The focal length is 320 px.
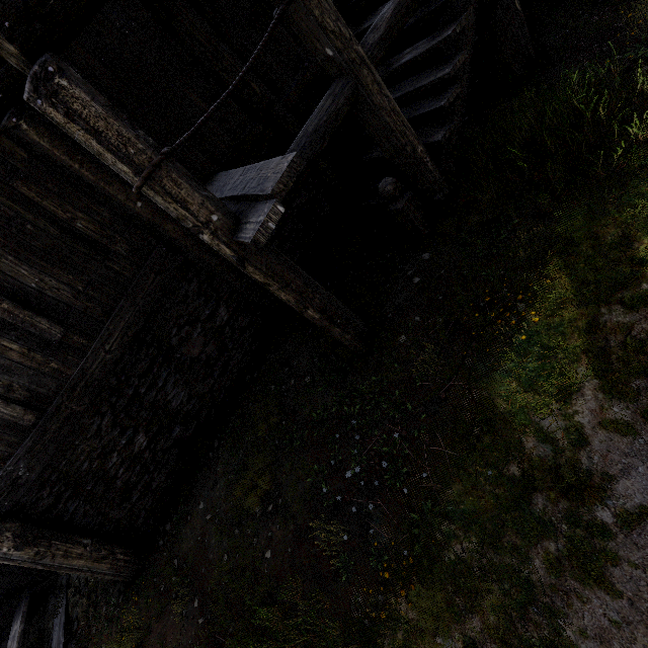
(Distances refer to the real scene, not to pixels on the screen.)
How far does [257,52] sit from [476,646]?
520 centimetres

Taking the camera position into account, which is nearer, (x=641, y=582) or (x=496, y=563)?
(x=641, y=582)

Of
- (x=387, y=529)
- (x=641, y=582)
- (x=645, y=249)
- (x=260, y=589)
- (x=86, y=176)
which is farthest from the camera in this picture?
(x=86, y=176)

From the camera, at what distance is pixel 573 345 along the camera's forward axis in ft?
8.83

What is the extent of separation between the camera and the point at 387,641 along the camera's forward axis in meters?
2.71

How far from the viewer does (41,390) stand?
4.48m

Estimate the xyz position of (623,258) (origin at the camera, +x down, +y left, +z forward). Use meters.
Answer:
(-0.56, -2.56, 2.77)

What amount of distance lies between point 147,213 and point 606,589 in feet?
19.6

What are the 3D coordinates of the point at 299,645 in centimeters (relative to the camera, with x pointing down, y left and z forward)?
(303, 23, 305)

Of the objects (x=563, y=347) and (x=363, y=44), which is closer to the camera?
(x=563, y=347)

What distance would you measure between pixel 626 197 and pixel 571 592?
129 inches

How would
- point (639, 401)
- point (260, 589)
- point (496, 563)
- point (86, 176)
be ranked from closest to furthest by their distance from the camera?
1. point (639, 401)
2. point (496, 563)
3. point (260, 589)
4. point (86, 176)

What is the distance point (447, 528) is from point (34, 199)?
5923 mm

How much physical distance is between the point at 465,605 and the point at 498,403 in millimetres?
1584

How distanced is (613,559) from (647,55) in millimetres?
4986

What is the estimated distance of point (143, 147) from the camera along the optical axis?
2.72m

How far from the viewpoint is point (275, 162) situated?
3240 millimetres

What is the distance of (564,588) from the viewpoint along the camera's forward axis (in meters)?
2.09

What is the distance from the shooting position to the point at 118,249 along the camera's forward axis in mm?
4695

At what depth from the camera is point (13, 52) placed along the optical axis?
2.29 m

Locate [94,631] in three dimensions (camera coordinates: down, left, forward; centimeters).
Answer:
(530, 396, 559)

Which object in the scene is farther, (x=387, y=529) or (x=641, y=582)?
(x=387, y=529)

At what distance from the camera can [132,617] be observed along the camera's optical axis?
523 centimetres
